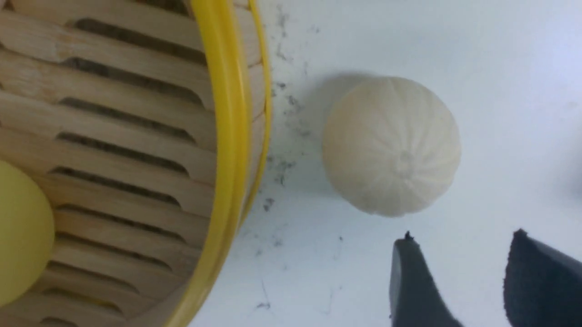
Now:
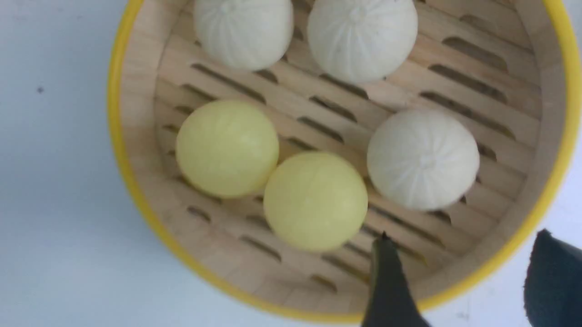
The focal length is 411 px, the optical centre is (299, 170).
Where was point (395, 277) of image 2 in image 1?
on the gripper
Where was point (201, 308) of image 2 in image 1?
out of view
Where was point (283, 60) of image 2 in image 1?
out of view
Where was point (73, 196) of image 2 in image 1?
out of view
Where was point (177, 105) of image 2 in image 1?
out of view
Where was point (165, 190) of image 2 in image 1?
out of view
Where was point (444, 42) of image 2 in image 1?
out of view
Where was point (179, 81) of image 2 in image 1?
out of view
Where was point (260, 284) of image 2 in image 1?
out of view
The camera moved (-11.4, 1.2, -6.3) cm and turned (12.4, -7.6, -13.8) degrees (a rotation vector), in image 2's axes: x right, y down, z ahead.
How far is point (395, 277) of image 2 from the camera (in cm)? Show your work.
Match in image 1: it moves with the camera, so can't triangulate
Estimated depth ~ 9.4 cm
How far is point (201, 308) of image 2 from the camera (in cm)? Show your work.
Match in image 1: out of view, so can't triangulate
Estimated depth ~ 31.2 cm
